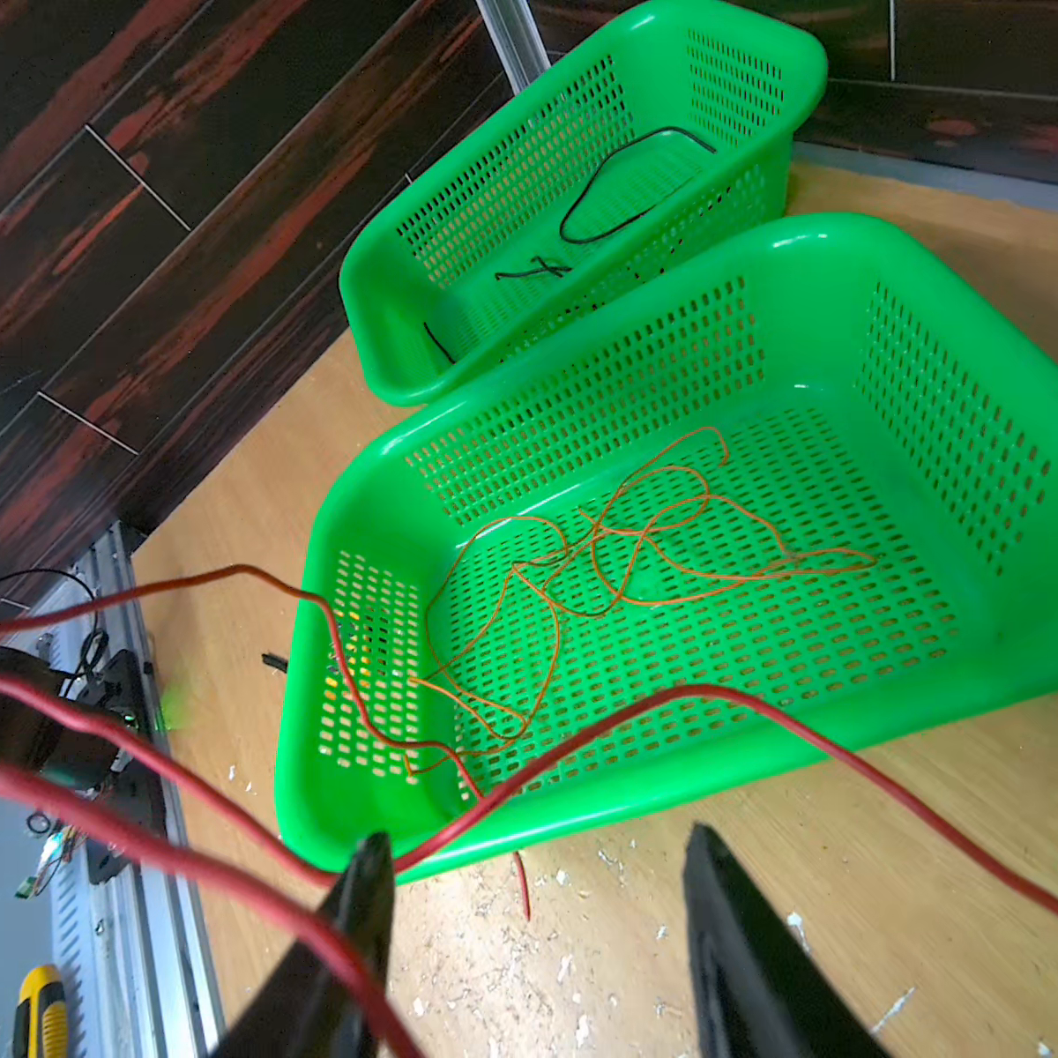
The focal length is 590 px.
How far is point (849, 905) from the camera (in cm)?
26.0
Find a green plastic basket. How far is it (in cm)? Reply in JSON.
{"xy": [703, 71], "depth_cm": 49.7}
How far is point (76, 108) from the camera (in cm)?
54.1
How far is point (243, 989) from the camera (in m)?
0.377
